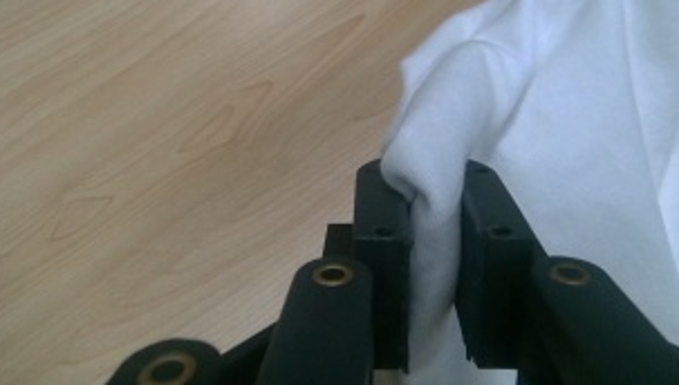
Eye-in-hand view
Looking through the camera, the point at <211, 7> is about 29.2 centimetres away.
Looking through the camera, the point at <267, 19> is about 28.8 centimetres away.
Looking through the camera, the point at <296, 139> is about 25.3 centimetres away.
